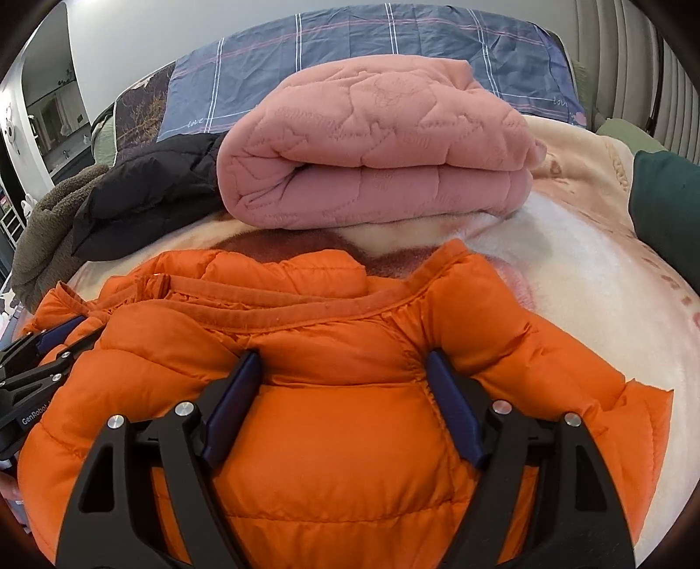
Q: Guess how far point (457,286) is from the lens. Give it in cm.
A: Approx. 9.3 cm.
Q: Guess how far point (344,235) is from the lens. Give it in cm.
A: Approx. 17.5 cm.
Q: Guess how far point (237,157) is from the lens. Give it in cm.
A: Approx. 14.2 cm.
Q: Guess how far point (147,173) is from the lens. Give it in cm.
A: Approx. 16.8 cm.
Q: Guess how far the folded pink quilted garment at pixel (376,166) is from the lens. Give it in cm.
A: Approx. 14.6 cm.
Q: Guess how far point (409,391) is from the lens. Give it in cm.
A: Approx. 9.7 cm.
